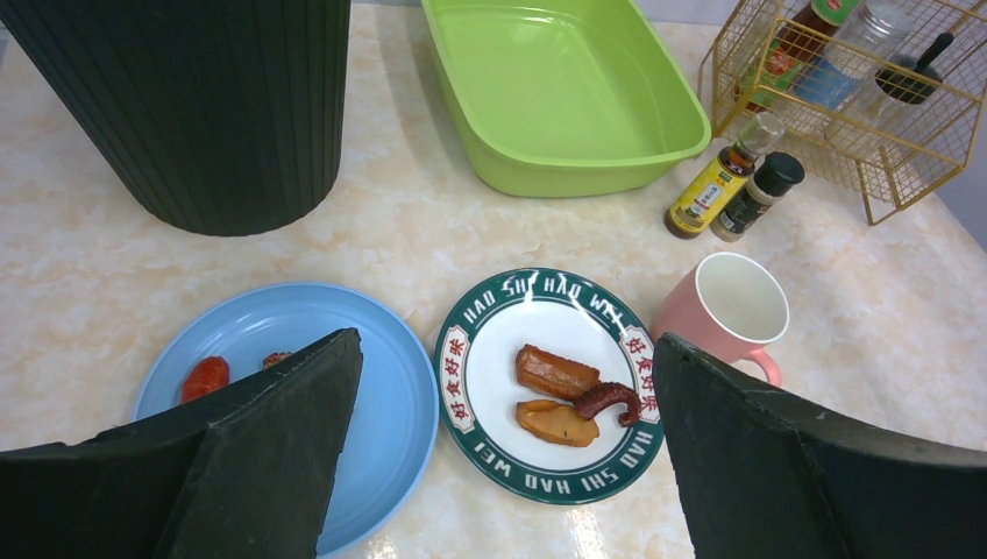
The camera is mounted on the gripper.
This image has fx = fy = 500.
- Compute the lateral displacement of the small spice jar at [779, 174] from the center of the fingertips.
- I'd say 0.270 m right.
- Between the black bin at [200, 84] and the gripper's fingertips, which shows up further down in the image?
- In the image, the gripper's fingertips appear further down.
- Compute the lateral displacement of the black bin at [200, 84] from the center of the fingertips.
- I'd say 0.176 m left.
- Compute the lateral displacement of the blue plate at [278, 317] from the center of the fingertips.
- I'd say 0.174 m left.
